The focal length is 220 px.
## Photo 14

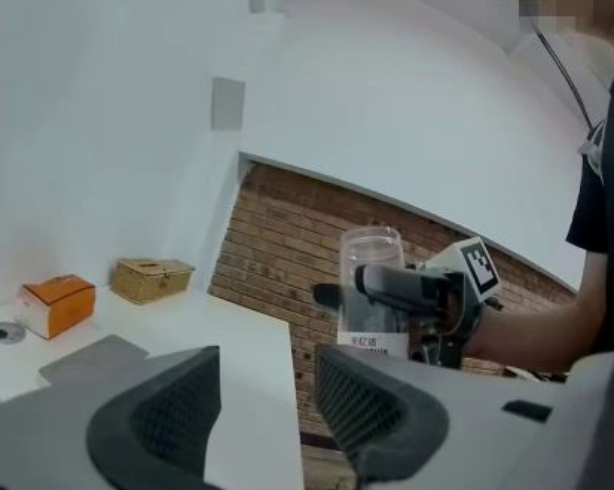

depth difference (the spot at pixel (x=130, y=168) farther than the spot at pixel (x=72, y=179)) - 178 mm
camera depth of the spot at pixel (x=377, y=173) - 997 mm
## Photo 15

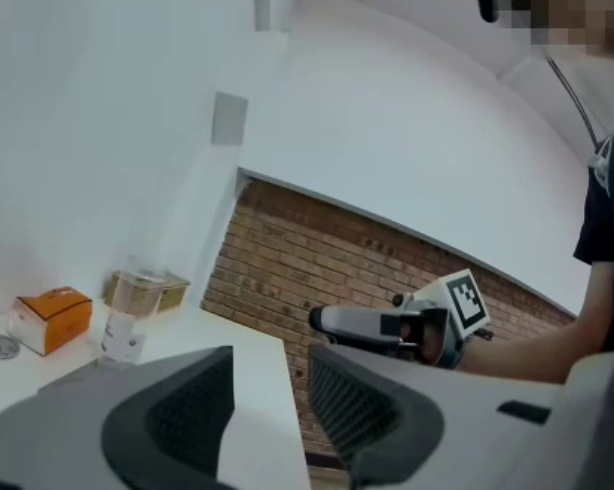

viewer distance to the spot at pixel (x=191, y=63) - 535 mm
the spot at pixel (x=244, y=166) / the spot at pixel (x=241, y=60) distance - 501 mm
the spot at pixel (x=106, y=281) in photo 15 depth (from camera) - 496 mm
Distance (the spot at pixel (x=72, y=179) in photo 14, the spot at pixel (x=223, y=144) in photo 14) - 654 mm
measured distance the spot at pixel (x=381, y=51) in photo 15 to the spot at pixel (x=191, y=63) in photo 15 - 1241 mm
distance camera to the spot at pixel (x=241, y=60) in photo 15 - 805 mm
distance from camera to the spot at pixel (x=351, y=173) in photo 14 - 984 mm
